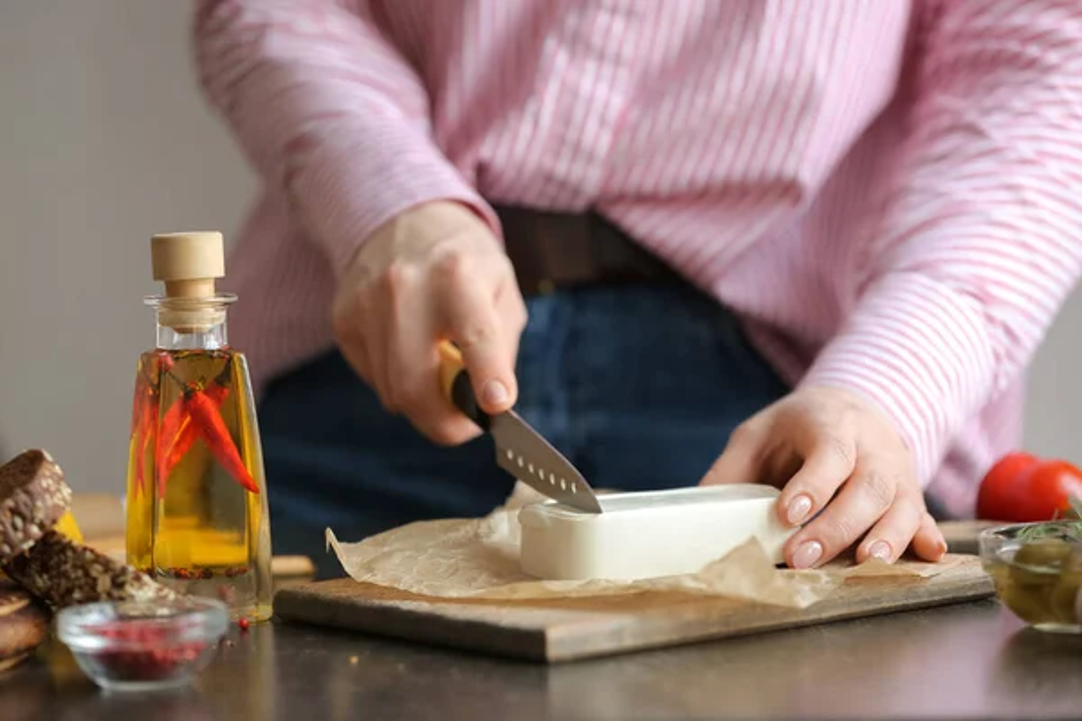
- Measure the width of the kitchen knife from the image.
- ~0.1 feet.
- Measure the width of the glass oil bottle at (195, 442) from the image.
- ~0.2 feet.
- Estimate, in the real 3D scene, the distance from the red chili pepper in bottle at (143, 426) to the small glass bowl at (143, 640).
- ~0.6 feet.
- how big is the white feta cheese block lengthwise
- ~0.5 feet.
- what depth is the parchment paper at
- ~4.3 feet.
